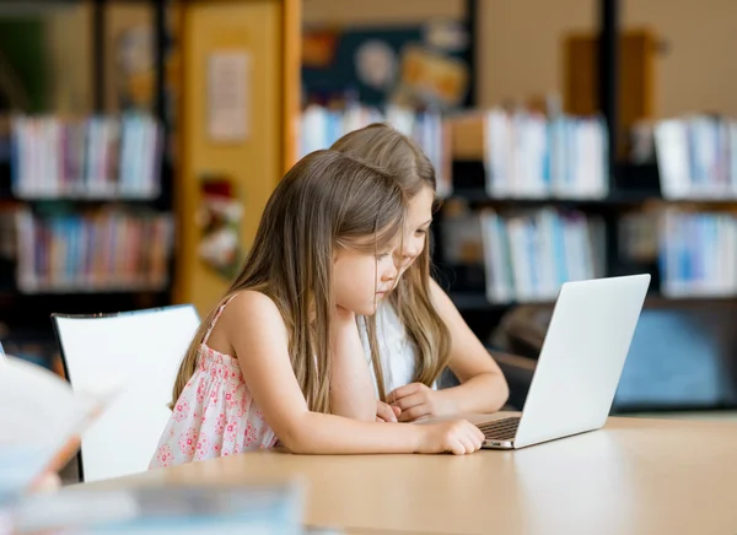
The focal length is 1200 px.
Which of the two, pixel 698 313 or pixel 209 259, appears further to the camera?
pixel 209 259

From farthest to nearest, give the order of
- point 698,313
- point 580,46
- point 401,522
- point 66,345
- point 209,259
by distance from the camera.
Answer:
point 580,46
point 209,259
point 698,313
point 66,345
point 401,522

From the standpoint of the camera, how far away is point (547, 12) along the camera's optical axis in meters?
7.85

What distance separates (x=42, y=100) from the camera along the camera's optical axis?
27.2 feet

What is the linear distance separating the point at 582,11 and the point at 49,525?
7.58 meters

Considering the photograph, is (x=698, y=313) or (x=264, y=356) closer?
(x=264, y=356)

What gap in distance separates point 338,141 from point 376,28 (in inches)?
234

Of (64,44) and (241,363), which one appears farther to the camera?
(64,44)

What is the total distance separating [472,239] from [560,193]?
0.38 m

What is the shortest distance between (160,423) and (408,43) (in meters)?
6.01

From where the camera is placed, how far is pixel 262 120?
423cm

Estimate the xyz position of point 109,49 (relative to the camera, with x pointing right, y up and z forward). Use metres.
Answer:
(-1.78, 1.50, 8.30)

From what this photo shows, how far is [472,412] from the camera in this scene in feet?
6.79

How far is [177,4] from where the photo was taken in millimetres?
4266

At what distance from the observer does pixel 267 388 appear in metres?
1.63

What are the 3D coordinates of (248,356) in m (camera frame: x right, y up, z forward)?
(-0.17, -0.12, 1.67)

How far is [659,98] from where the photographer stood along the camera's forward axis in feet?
24.8

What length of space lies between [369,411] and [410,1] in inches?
254

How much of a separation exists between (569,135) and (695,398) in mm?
1483

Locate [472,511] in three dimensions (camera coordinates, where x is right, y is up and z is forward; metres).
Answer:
(0.11, -0.25, 1.24)

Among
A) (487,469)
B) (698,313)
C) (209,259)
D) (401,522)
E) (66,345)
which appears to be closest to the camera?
(401,522)

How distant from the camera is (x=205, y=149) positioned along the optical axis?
14.1ft

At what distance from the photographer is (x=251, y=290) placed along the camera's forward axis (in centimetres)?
176
